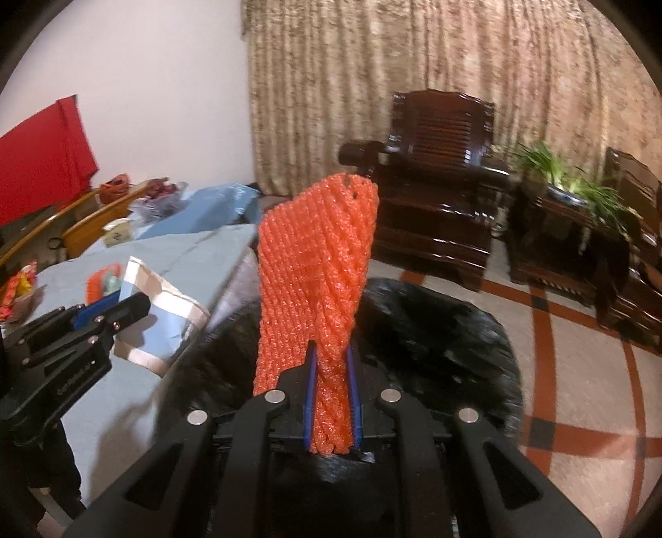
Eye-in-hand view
Between the surface at [369, 322] and the surface at [472, 106], the distance is 164 centimetres.
Between the surface at [437, 378] and the surface at [365, 372], the distance is 21 centimetres.
The camera is separated from the surface at [369, 322] by 33 centimetres.
The surface at [472, 106] sits 113 centimetres from the camera.
The picture puts the surface at [445, 169] at a depth of 139 centimetres.
When the surface at [369, 171] and the surface at [437, 378] are compared by camera distance, the farther is the surface at [369, 171].
